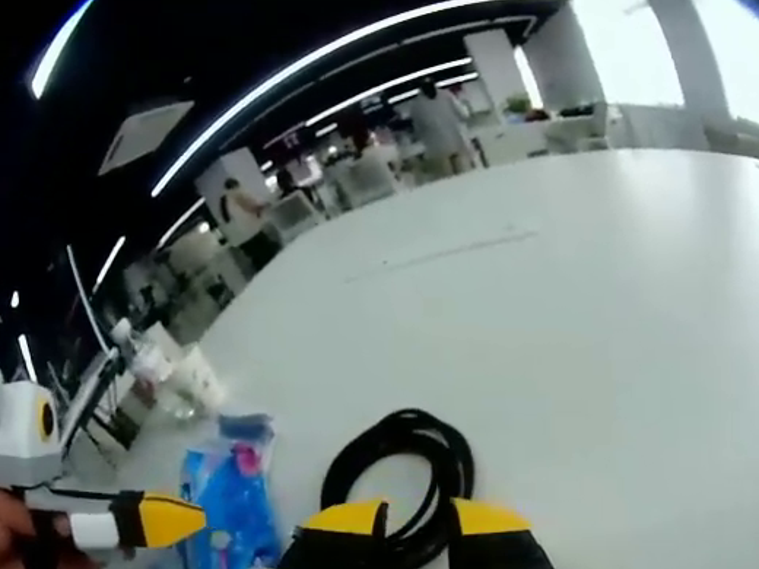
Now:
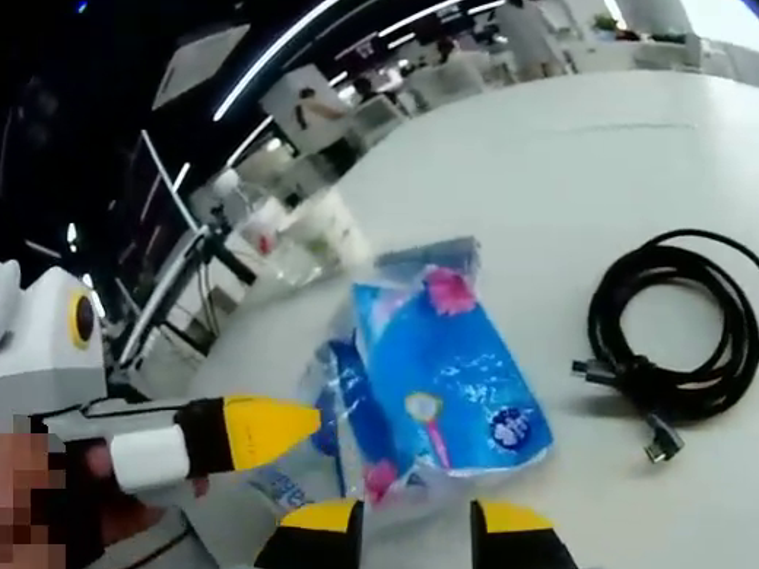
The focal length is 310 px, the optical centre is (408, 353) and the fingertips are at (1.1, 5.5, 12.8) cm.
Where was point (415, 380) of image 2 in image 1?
[219, 521]
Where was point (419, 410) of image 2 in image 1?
[218, 542]
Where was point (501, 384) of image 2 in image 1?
[263, 530]
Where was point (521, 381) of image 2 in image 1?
[273, 530]
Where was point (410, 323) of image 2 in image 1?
[222, 479]
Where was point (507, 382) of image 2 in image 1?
[266, 530]
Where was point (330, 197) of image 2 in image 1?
[194, 352]
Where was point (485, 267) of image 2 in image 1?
[280, 434]
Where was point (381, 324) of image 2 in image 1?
[204, 479]
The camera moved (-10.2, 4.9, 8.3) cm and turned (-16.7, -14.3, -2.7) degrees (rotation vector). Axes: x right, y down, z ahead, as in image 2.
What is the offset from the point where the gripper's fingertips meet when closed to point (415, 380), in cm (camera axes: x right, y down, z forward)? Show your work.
In image 1: (219, 521)
Lens distortion: too large to triangulate
Estimated depth ≈ 15.3 cm
Right of the camera = (x - centre x) * depth / focal length = (415 - 408) * 15.3 / 310 = 0.3 cm
Down from the camera = (y - centre y) * depth / focal length = (380 - 353) * 15.3 / 310 = 1.3 cm
From the fingertips = (right, down, depth) - fingertips = (0.3, 1.3, 15.3) - (1.1, 5.5, 12.8) = (-0.8, -4.2, 2.5) cm
Between the fingers? no
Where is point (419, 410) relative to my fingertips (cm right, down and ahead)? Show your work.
In image 1: (218, 542)
Lens distortion: too large to triangulate
Estimated depth ≈ 14.2 cm
Right of the camera = (x - centre x) * depth / focal length = (419 - 408) * 14.2 / 310 = 0.5 cm
Down from the camera = (y - centre y) * depth / focal length = (410 - 353) * 14.2 / 310 = 2.6 cm
From the fingertips = (right, down, depth) - fingertips = (0.5, 2.6, 14.2) - (1.1, 5.5, 12.8) = (-0.6, -2.9, 1.4) cm
Between the fingers? no
